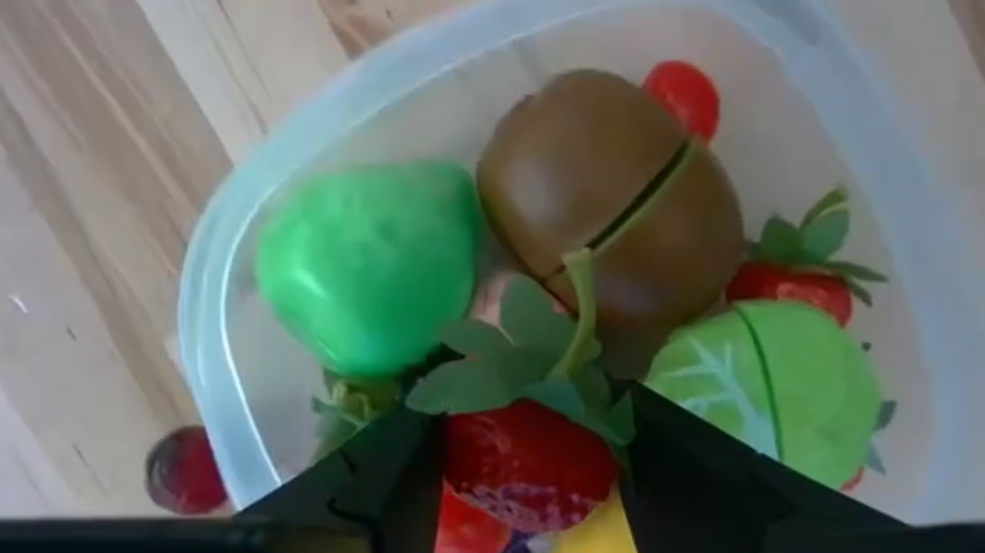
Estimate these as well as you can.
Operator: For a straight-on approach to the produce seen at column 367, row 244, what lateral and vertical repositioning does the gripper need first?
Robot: Left by 1.3 inches and up by 1.1 inches.
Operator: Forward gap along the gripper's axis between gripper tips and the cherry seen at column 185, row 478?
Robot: 1.1 inches.
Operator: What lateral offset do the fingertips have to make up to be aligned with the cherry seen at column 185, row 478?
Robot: Left by 3.5 inches.
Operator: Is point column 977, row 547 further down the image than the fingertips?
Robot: Yes.
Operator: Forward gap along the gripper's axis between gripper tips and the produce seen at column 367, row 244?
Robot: 0.6 inches.
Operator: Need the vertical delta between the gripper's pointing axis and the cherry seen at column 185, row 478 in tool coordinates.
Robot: Down by 1.4 inches.
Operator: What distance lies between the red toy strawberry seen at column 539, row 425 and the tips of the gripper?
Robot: 0.7 inches.
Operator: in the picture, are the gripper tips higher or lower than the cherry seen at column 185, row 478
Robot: Higher.
